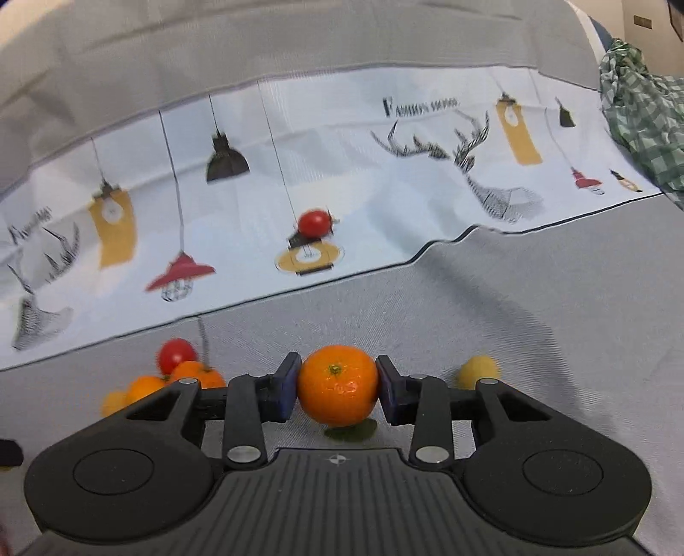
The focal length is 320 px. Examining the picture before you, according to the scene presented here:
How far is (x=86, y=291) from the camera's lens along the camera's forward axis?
300 millimetres

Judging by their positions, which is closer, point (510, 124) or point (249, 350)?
point (249, 350)

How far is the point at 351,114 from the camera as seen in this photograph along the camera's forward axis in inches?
15.42

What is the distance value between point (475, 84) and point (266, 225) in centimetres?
39.8

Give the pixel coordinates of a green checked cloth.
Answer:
[641, 107]

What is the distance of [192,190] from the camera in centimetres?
36.6

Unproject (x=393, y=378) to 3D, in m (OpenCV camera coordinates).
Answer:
(0.020, 0.033, 0.110)

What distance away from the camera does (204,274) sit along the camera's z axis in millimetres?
305

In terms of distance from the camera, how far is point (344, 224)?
0.335 m

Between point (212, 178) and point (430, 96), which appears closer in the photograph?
point (212, 178)

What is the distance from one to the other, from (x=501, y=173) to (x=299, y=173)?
0.277m

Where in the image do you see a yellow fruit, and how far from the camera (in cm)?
(477,371), 17.6 cm

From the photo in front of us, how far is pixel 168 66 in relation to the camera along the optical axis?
29.7cm

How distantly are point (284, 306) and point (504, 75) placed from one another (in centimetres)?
52.4

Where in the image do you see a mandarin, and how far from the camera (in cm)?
(338, 385), 11.6 cm

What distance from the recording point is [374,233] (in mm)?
320

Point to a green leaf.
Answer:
(353, 430)

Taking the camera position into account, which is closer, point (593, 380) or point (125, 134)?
point (593, 380)

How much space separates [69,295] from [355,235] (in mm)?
363

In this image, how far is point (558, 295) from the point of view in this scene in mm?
223

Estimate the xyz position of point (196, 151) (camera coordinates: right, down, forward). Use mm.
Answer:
(-184, -174, 358)
